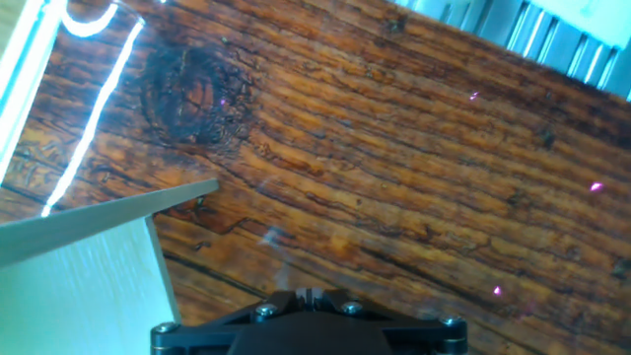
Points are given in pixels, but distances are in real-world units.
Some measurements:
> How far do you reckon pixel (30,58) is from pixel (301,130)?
0.295 metres
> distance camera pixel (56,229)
0.147 metres
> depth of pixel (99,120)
0.477 metres
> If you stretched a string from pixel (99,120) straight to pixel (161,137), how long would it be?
0.066 metres
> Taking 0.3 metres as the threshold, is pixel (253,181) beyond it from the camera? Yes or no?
yes
